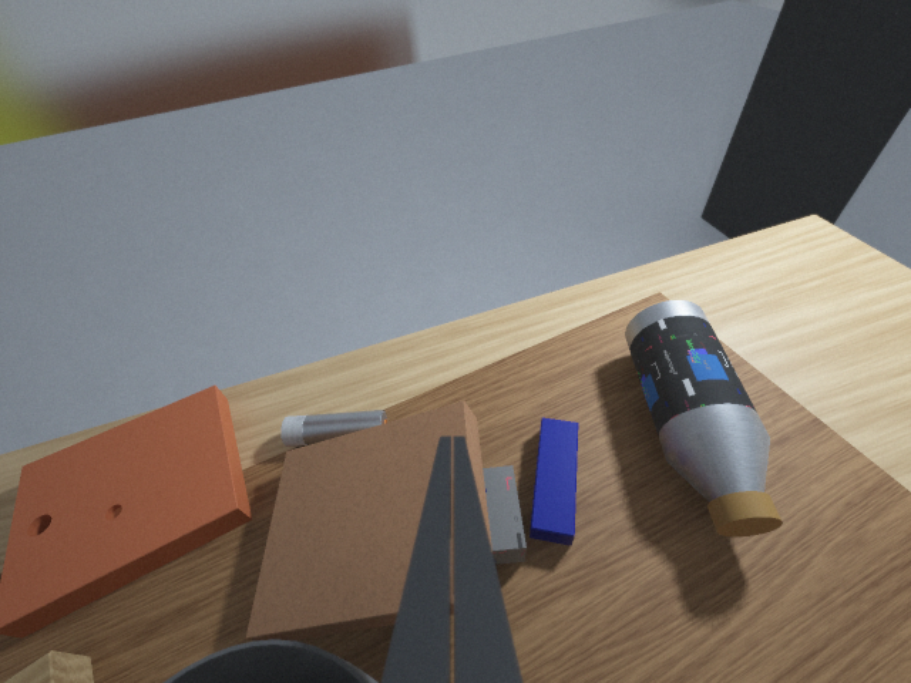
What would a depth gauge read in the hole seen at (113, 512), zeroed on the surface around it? about 4 millimeters
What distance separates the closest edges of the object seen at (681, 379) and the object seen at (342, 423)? about 176 millimeters
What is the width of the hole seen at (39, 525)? about 13 millimeters
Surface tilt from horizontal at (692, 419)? about 39°
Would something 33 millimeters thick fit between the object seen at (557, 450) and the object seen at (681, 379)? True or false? true
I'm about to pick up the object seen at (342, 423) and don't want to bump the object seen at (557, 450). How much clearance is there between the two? about 104 millimeters
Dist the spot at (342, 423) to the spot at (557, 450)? about 144 millimeters
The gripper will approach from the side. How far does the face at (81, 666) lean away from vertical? about 0°
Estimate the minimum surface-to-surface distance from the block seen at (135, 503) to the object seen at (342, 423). about 33 millimeters
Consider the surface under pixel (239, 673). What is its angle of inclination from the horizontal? about 87°
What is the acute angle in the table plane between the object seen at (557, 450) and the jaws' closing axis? about 77°
